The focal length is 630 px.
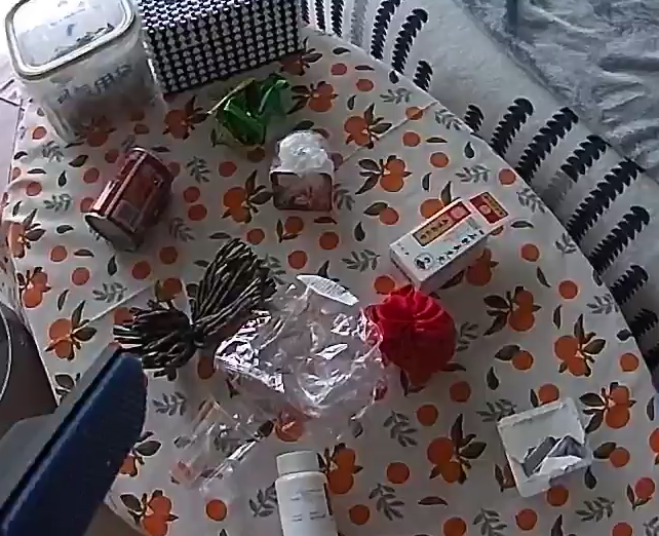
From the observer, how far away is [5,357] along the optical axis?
3.205 ft

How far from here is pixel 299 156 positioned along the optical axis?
61.7 cm

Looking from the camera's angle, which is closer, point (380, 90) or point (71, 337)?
point (71, 337)

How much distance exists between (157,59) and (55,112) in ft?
0.446

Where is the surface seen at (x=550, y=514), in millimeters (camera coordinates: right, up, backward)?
(196, -235, -530)

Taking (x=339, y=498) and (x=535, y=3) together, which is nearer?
(x=339, y=498)

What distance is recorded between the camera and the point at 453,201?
2.190ft

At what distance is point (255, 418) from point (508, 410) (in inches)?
9.34

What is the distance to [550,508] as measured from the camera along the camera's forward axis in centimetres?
53.2

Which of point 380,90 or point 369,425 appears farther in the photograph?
point 380,90

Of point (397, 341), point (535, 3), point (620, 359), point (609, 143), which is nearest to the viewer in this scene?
point (397, 341)

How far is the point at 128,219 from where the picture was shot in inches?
24.10

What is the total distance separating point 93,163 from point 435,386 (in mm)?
457

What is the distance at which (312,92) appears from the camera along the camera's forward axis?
2.411 feet

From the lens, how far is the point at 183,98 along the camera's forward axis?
0.739 metres

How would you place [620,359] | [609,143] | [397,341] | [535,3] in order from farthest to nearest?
[535,3], [609,143], [620,359], [397,341]

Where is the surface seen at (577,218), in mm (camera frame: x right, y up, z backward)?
(289, 54, -698)

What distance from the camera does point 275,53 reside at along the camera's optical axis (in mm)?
748

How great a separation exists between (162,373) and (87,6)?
0.401 meters

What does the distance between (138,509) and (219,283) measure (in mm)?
230

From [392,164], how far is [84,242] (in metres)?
0.354

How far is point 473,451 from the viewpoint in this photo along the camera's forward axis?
56.0cm

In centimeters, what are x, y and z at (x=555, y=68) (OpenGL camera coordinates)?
(26.8, 23.4, -69.0)
